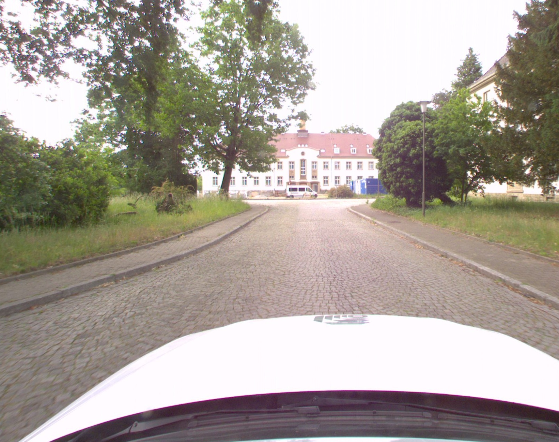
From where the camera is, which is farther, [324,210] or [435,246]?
[324,210]

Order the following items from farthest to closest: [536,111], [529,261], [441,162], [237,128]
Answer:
[237,128], [441,162], [536,111], [529,261]

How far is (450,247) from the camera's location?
27.0 ft

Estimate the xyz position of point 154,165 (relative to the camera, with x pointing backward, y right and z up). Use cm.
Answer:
(-3531, -1203, 559)

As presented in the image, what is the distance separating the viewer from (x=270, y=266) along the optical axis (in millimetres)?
7086

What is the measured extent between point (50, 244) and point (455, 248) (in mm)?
10773

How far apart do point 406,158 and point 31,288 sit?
16300 millimetres

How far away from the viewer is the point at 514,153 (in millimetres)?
11369

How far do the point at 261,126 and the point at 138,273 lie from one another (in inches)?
987

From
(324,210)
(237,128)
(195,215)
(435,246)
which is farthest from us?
(237,128)

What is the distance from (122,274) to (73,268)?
138 centimetres

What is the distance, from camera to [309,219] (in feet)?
56.8

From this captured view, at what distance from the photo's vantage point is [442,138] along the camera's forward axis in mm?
15558

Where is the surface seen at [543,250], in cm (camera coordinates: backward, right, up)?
(-662, 593, -70)

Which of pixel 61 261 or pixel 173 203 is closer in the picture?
pixel 61 261

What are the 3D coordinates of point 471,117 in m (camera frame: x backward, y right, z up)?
(-16.28, 10.61, 5.56)

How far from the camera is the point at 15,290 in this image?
6.25 metres

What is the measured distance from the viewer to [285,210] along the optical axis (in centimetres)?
2609

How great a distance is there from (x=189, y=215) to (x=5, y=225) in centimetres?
622

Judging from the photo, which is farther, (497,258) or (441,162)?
(441,162)

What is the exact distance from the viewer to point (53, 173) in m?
9.92

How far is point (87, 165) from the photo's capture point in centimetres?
1536

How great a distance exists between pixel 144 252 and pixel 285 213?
14353 mm
